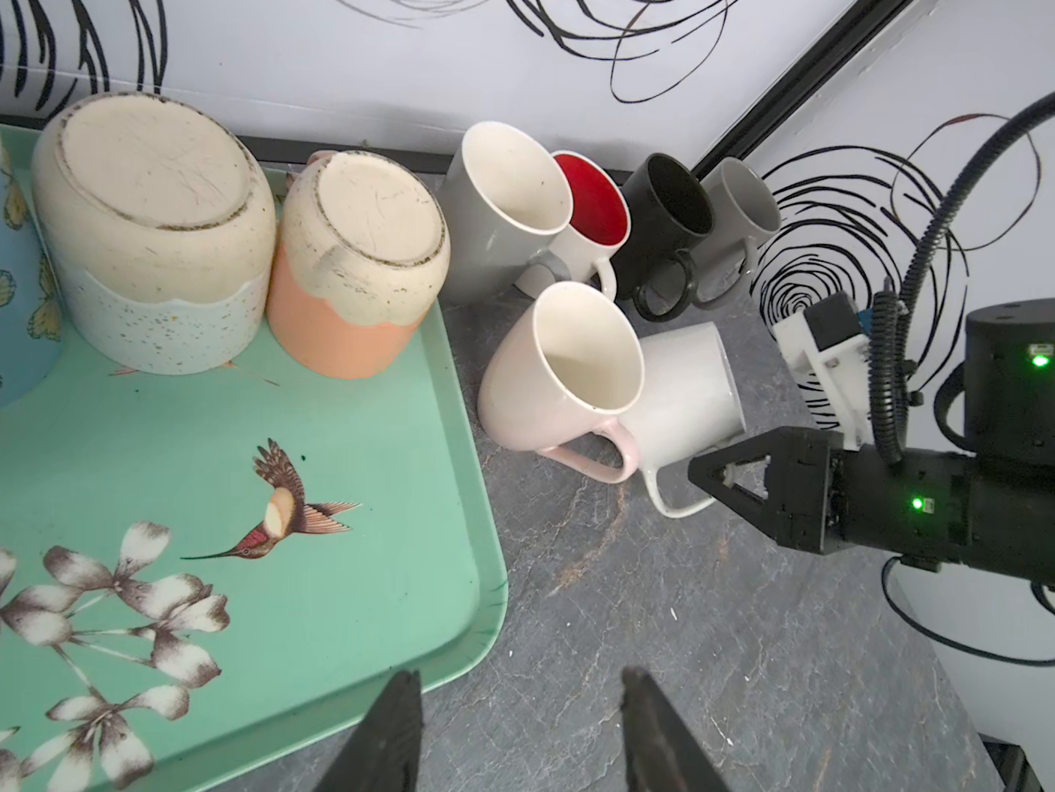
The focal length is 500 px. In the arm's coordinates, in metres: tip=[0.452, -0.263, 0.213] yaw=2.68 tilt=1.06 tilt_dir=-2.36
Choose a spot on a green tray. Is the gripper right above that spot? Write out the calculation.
Green tray: at (353, 632)
Going straight down, the gripper lands at: (318, 692)
Error right in the image ≈ 0.013 m
Error up in the image ≈ 0.026 m
Image right, in the arm's axes = (cos(yaw), sin(yaw)) = (cos(2.68), sin(2.68)) = (-0.895, 0.445)
Image up, in the arm's axes = (-sin(yaw), cos(yaw)) = (-0.445, -0.895)
Move = error right × image right + error up × image up = 0.013 × (-0.895, 0.445) + 0.026 × (-0.445, -0.895) = (-0.023, -0.017) m
New position = tip + move = (0.452, -0.263) + (-0.023, -0.017) = (0.429, -0.280) m
Distance to move = √((-0.023)² + (-0.017)²) = 0.029 m
Lined up (within 0.02 m)? 0.029 ≥ 0.02, so no
